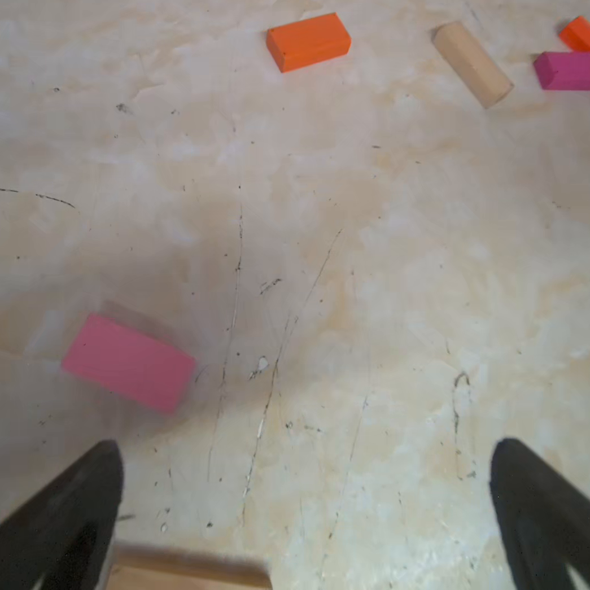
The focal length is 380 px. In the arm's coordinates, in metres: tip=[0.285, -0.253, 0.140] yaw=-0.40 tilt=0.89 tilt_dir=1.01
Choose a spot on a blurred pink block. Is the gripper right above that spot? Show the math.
Blurred pink block: pixel (128, 362)
Where the gripper would land: (260, 439)
Error right in the picture ≈ -0.073 m
Error up in the picture ≈ 0.036 m
Picture right, in the arm's axes = (cos(yaw), sin(yaw)) = (cos(-0.40), sin(-0.40)) = (0.921, -0.389)
Picture up, in the arm's axes = (-sin(yaw), cos(yaw)) = (0.389, 0.921)
Move = error right × picture right + error up × picture up = -0.073 × (0.921, -0.389) + 0.036 × (0.389, 0.921) = (-0.053, 0.062) m
Target = tip + move = (0.285, -0.253) + (-0.053, 0.062) = (0.232, -0.191) m
Length of the move = √((-0.053)² + 0.062²) = 0.082 m
Lined up (within 0.02 m)? 0.082 ≥ 0.02, so no
